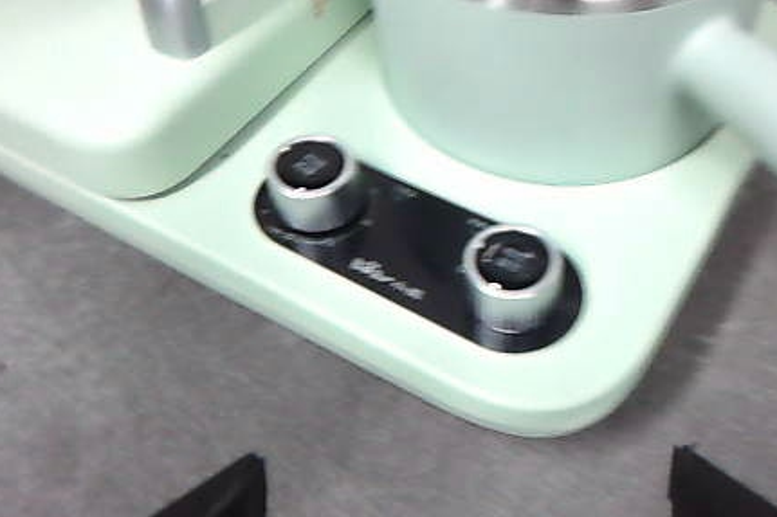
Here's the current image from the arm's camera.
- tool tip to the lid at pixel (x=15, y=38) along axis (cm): 23.3
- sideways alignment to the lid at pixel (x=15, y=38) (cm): left 17.8
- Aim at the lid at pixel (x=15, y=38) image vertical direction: up
